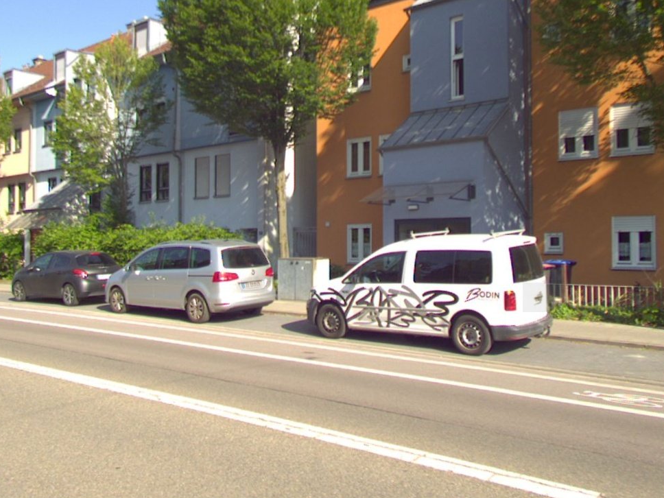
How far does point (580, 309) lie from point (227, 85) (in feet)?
33.6

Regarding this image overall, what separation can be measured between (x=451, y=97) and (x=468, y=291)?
9405mm

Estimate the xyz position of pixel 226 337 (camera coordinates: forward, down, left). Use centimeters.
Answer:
(1385, 174, 216)

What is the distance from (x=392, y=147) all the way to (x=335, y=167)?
4341mm

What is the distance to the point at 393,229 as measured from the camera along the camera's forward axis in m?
18.2

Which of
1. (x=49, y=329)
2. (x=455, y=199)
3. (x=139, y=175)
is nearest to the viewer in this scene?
(x=49, y=329)

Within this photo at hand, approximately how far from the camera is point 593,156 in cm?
1778

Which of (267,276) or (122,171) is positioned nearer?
(267,276)

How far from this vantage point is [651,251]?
17.1m

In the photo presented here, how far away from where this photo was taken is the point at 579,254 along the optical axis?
58.7 ft

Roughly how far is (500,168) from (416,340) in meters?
7.15

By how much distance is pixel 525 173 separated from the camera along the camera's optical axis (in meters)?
18.7

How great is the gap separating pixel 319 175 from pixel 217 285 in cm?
971

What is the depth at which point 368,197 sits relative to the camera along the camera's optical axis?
71.5 feet

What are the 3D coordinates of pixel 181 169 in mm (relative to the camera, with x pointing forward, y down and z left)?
(26154, -3008, 5866)

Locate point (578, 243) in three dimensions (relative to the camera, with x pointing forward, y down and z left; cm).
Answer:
(1791, -16, -617)

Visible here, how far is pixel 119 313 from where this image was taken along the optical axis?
53.0 ft

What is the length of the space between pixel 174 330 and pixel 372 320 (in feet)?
16.4

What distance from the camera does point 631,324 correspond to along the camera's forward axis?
1332 cm

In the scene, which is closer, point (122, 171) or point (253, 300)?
point (253, 300)

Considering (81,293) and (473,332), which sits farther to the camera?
(81,293)

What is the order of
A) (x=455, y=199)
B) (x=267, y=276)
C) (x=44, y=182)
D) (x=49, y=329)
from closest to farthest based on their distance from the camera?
(x=49, y=329), (x=267, y=276), (x=455, y=199), (x=44, y=182)

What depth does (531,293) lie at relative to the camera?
10.8 meters
